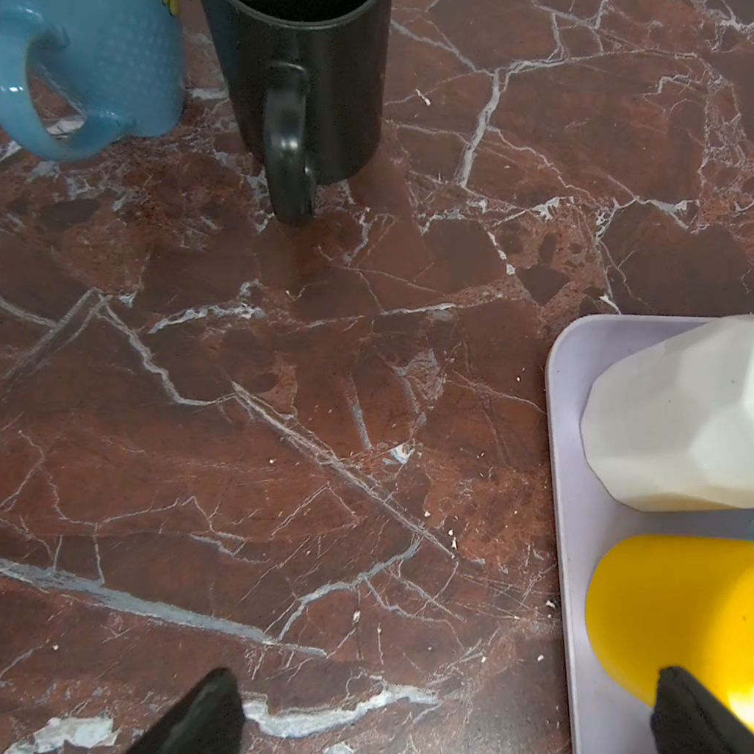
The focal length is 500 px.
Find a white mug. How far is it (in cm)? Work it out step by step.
Location: (732, 418)
Opposite edges: (726, 317), (734, 508)
Size in pixels = √((734 − 726)² + (508 − 317)²) = 191 px
True size ≈ 7.5 cm
Distance = focal length × true size / size in pixels = 500 × 7.5 / 191 = 19.6 cm
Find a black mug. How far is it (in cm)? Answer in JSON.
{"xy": [296, 29], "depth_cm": 18.6}
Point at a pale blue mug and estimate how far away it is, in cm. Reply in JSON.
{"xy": [95, 32], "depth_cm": 19.3}
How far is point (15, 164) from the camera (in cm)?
25.0
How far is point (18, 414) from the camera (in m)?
0.233
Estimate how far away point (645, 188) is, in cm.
32.0
